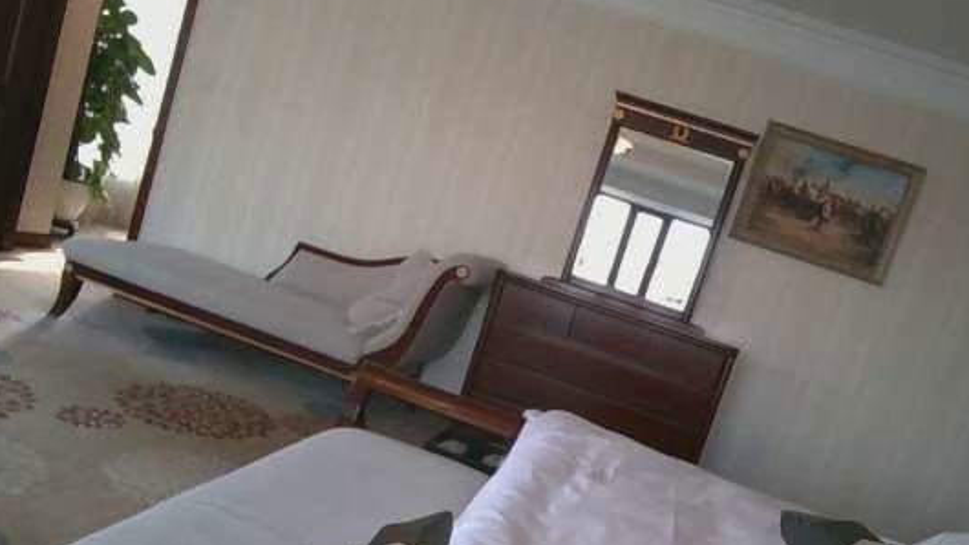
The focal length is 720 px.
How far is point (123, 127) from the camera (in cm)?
475.5
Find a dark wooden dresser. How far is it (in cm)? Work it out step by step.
Location: (635, 374)
Edge pixels: (483, 329), (718, 401)
Size in the image = √((718 − 483)² + (401 − 329)²) = 246 px
Physical size ≈ 112.4 cm
Distance = focal length × physical size / size in the image = 720 × 112.4 / 246 = 329.0 cm
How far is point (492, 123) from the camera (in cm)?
368.2
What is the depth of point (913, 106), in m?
3.477
